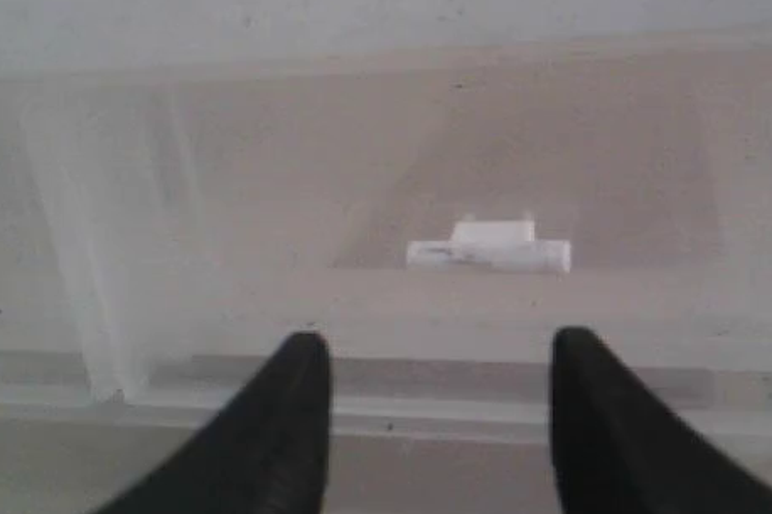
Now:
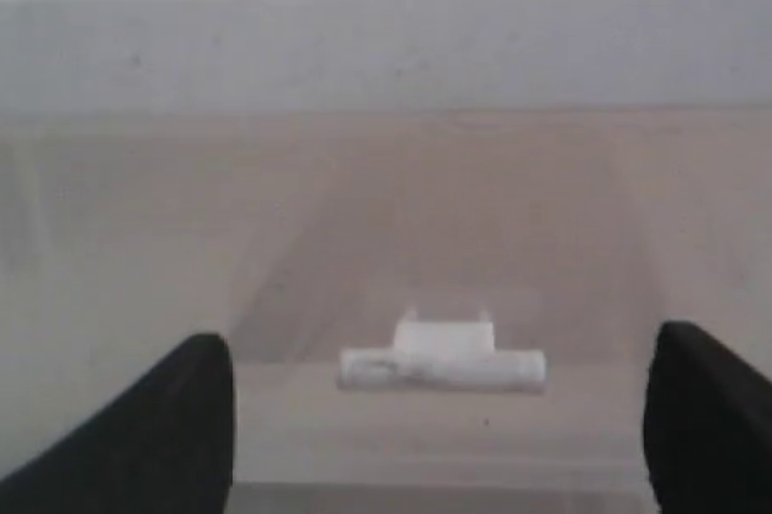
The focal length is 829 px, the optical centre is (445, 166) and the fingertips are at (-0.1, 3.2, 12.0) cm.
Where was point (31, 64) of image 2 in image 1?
[171, 27]
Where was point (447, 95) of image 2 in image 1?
[480, 33]
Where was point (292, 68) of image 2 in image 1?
[361, 18]
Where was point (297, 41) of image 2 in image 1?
out of view
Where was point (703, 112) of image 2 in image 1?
[693, 34]
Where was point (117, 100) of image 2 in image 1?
[234, 50]
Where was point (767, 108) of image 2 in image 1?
[746, 28]
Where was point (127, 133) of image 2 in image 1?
[243, 78]
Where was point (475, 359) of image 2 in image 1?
[515, 247]
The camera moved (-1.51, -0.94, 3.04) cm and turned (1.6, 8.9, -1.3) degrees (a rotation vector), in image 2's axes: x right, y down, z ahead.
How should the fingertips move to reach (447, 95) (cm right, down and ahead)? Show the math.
Match in image 1: (480, 33)
Lens distortion: small
Without the rotation = (480, 33) rotated by (-1.6, -8.9, 1.3) degrees = (354, 55)
Parallax in x = 354 - 447 = -93 px
Pixels from centre = 354 - 445 = -91 px
Depth = (focal length × move right - pixels from centre × move ahead) / parallax = (829 × (-1.51) - (-91) × 3.04) / (-93) = (-1251.79 - (-276.64)) / (-93) = -975.15 / (-93) = 10.5 cm
Right of the camera = (x - centre x) × depth / focal length = (447 - 445) × 10.5 / 829 = 0.0 cm
Down from the camera = (y - centre y) × depth / focal length = (95 - 166) × 10.5 / 829 = -0.9 cm
From the fingertips = (right, down, depth) - fingertips = (0.0, -0.9, 10.5) - (-0.1, 3.2, 12.0) = (0.1, -4.1, -1.5) cm
Between the fingers? no
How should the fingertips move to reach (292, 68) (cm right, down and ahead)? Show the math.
Match in image 1: (361, 18)
Lens distortion: small
Without the rotation = (361, 18) rotated by (-1.6, -8.9, 1.3) degrees = (232, 35)
Parallax in x = 232 - 292 = -60 px
Pixels from centre = 232 - 445 = -213 px
Depth = (focal length × move right - pixels from centre × move ahead) / parallax = (829 × (-1.51) - (-213) × 3.04) / (-60) = (-1251.79 - (-647.52)) / (-60) = -604.27 / (-60) = 10.1 cm
Right of the camera = (x - centre x) × depth / focal length = (292 - 445) × 10.1 / 829 = -1.9 cm
Down from the camera = (y - centre y) × depth / focal length = (68 - 166) × 10.1 / 829 = -1.2 cm
From the fingertips = (right, down, depth) - fingertips = (-1.9, -1.2, 10.1) - (-0.1, 3.2, 12.0) = (-1.8, -4.4, -1.9) cm
Between the fingers? no
